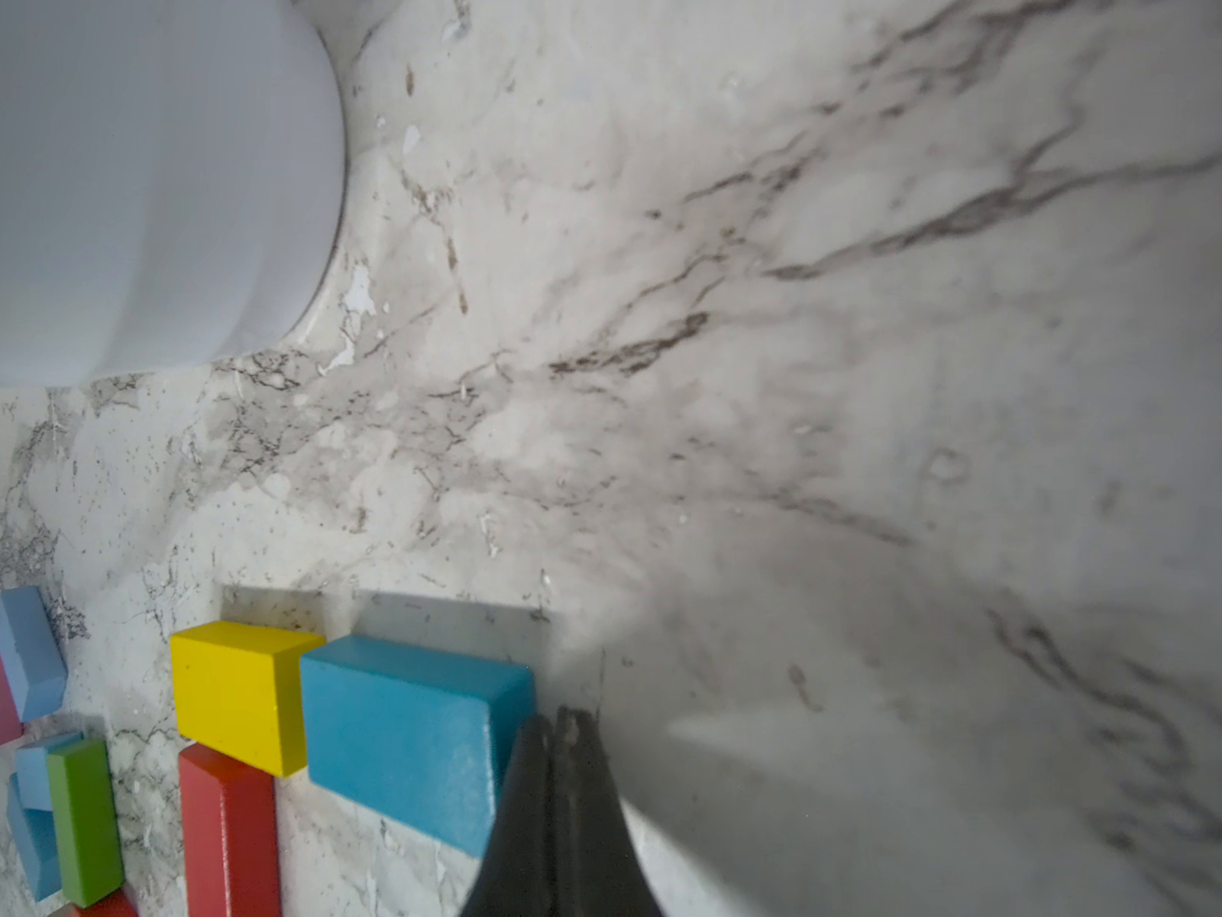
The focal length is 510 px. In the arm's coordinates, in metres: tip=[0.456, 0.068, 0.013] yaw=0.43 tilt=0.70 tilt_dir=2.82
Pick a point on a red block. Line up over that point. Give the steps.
Red block: pixel (231, 842)
Going straight down, the gripper lands at: (565, 730)
Offset right in the image ≈ -0.104 m
Offset up in the image ≈ -0.055 m
Image right, in the arm's axes = (cos(yaw), sin(yaw)) = (cos(0.43), sin(0.43)) = (0.909, 0.417)
Image up, in the arm's axes = (-sin(yaw), cos(yaw)) = (-0.417, 0.909)
Move = offset right × image right + offset up × image up = -0.104 × (0.909, 0.417) + (-0.055) × (-0.417, 0.909) = (-0.072, -0.093) m
Goal = tip + move = (0.456, 0.068) + (-0.072, -0.093) = (0.384, -0.025) m
Length of the move = √((-0.072)² + (-0.093)²) = 0.118 m
Lined up already (within 0.02 m)? 0.118 ≥ 0.02, so no
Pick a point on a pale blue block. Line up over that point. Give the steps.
Pale blue block: pixel (32, 753)
Going straight down, the gripper lands at: (565, 730)
Offset right in the image ≈ -0.299 m
Offset up in the image ≈ -0.092 m
Image right, in the arm's axes = (cos(yaw), sin(yaw)) = (cos(0.43), sin(0.43)) = (0.909, 0.417)
Image up, in the arm's axes = (-sin(yaw), cos(yaw)) = (-0.417, 0.909)
Move = offset right × image right + offset up × image up = -0.299 × (0.909, 0.417) + (-0.092) × (-0.417, 0.909) = (-0.233, -0.208) m
Goal = tip + move = (0.456, 0.068) + (-0.233, -0.208) = (0.223, -0.140) m
Length of the move = √((-0.233)² + (-0.208)²) = 0.312 m
Lined up already (within 0.02 m)? 0.312 ≥ 0.02, so no
